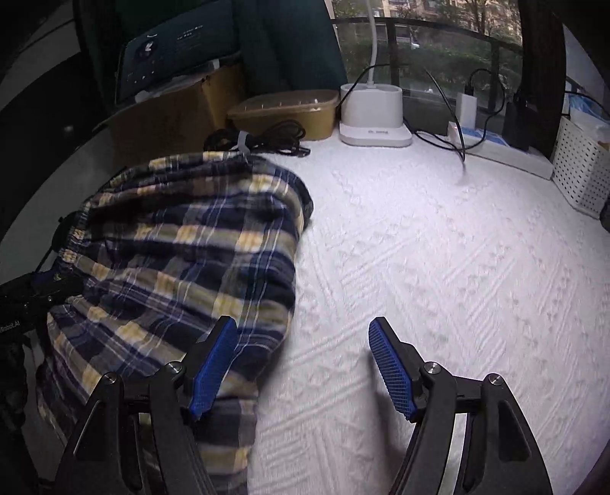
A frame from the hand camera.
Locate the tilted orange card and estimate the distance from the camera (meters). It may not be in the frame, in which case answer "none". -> none
Does the photo show a white bedspread? Reply YES or NO. -> YES.
how far away is the plaid pants at (183, 259) from the camera in this shot
No need to be exact. It may not be in the frame, in which case answer "none". -> Roughly 0.14 meters from the viewpoint.
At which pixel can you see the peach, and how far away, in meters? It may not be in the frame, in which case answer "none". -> none
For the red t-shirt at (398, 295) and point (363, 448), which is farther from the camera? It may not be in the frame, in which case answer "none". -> none
